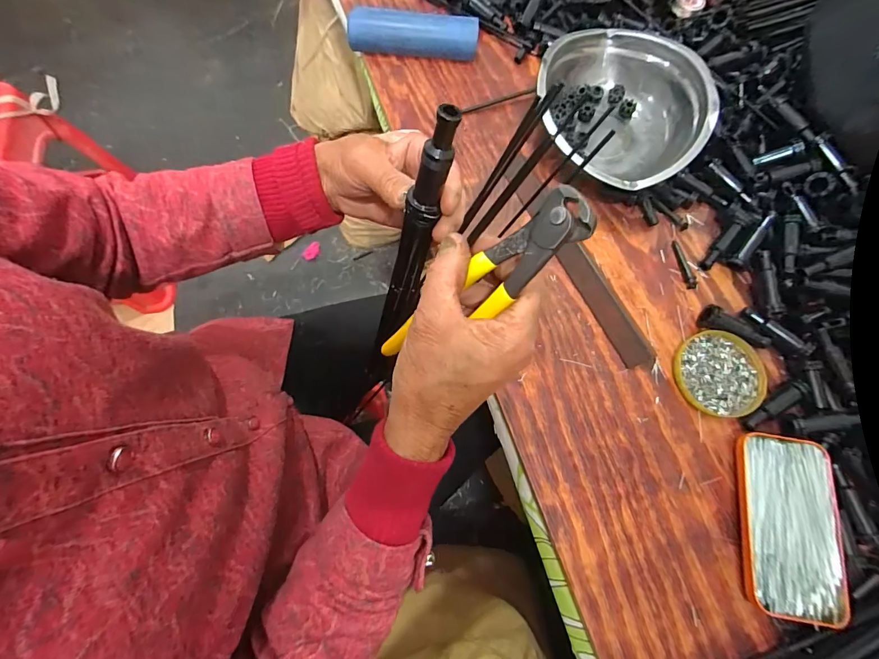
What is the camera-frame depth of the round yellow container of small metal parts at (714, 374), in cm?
39.5
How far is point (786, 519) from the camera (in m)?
0.336
